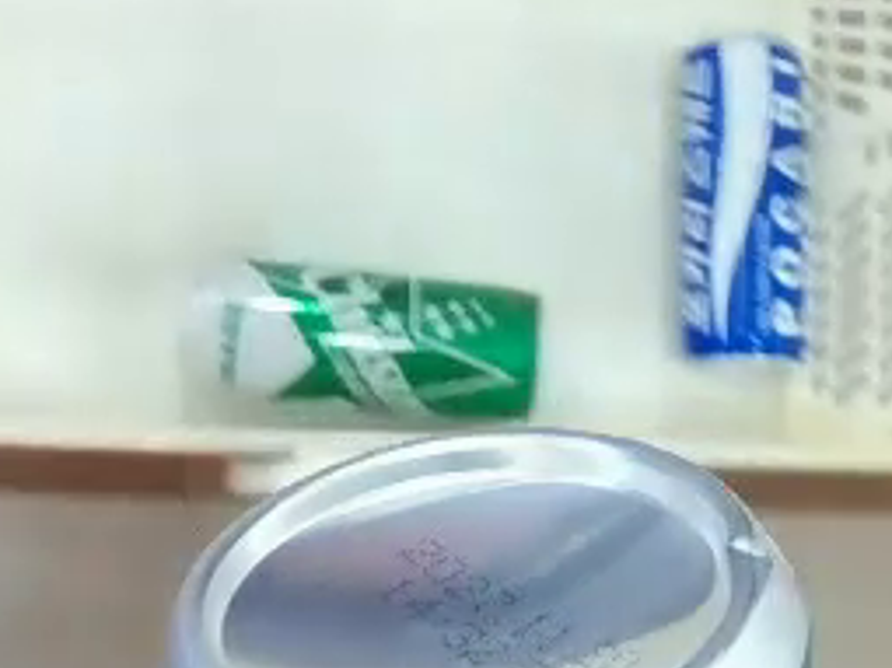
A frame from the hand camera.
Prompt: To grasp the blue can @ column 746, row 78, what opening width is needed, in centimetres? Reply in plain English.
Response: The blue can @ column 746, row 78 measures 4.8 centimetres across.

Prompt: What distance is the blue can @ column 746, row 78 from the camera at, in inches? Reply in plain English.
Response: The z-distance from the camera to the blue can @ column 746, row 78 is 19.7 inches.

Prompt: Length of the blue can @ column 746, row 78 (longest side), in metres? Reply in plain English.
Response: At its longest, the blue can @ column 746, row 78 measures roughly 0.129 metres.

